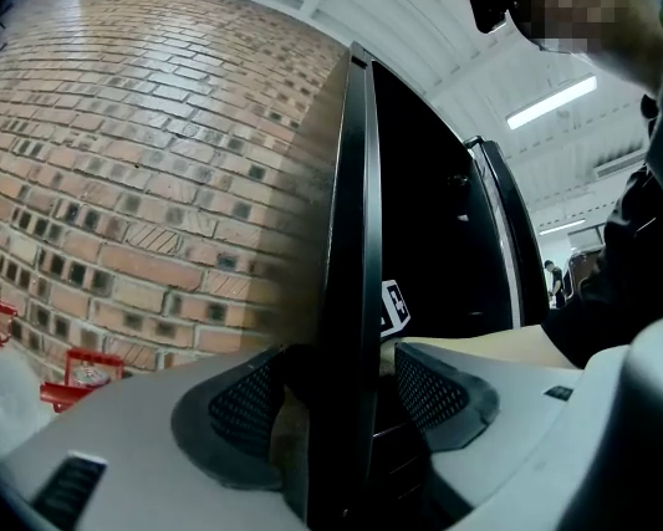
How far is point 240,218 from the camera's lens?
0.410m

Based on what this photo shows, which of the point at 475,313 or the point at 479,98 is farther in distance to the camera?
the point at 479,98

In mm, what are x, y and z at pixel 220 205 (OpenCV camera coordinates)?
(-258, -133, 388)

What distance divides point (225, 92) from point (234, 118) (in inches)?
5.00

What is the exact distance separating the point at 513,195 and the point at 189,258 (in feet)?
2.209

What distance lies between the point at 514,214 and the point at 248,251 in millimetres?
565

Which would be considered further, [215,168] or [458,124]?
[458,124]

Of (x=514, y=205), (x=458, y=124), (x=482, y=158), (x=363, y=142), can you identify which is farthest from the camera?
(x=458, y=124)

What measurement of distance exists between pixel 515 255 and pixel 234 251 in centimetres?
57.0

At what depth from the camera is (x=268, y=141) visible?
466 mm

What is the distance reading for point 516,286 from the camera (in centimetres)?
25.2

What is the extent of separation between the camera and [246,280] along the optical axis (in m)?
0.402

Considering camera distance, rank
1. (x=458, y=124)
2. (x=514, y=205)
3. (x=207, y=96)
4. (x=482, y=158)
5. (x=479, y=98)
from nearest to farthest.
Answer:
(x=514, y=205) < (x=482, y=158) < (x=207, y=96) < (x=479, y=98) < (x=458, y=124)

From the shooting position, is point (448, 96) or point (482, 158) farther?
point (448, 96)

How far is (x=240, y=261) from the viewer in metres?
0.400

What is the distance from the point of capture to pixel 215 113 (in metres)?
0.391

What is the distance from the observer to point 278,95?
0.500 m

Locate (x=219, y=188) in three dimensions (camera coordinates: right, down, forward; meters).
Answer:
(-0.269, -0.178, 0.390)

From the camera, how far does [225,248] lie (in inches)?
15.20

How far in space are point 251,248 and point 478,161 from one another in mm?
575

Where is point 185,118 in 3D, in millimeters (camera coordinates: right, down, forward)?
(-402, -382, 347)

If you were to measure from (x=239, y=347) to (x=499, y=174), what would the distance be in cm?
66.8

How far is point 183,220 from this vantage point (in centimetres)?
34.4
